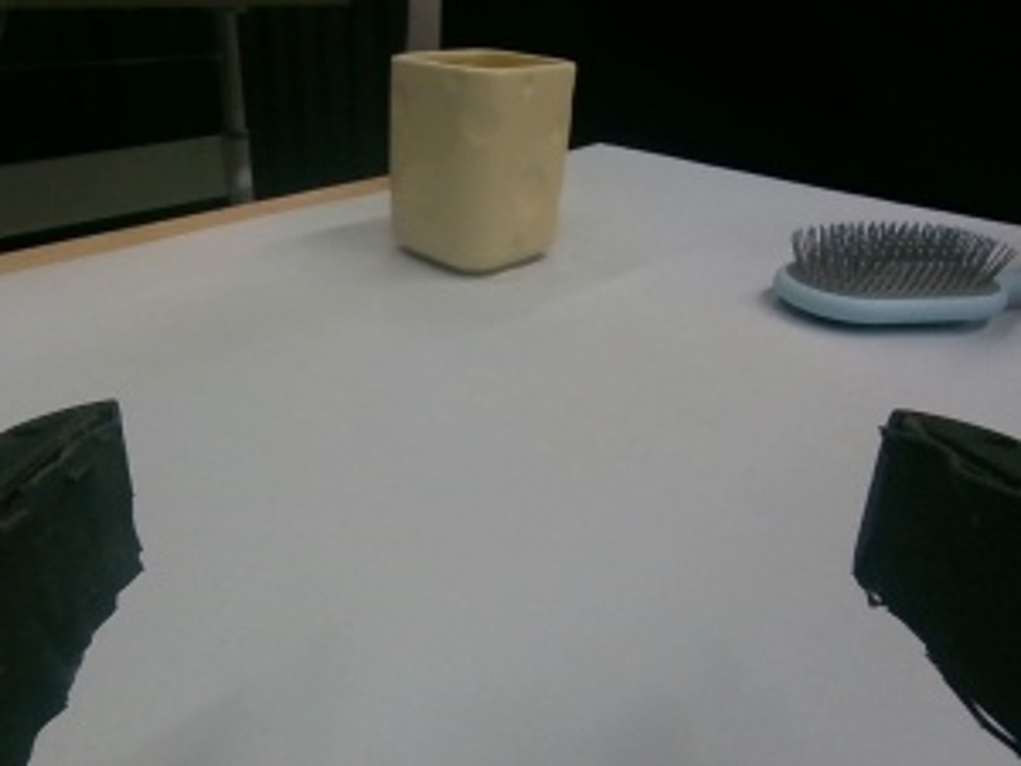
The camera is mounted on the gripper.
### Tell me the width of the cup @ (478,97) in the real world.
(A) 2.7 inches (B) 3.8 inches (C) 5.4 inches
B

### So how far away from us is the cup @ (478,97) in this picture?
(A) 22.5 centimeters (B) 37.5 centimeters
B

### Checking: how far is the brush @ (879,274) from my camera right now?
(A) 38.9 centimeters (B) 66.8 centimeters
A

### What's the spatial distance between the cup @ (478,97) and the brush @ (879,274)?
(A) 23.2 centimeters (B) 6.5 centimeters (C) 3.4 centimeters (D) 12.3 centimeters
A

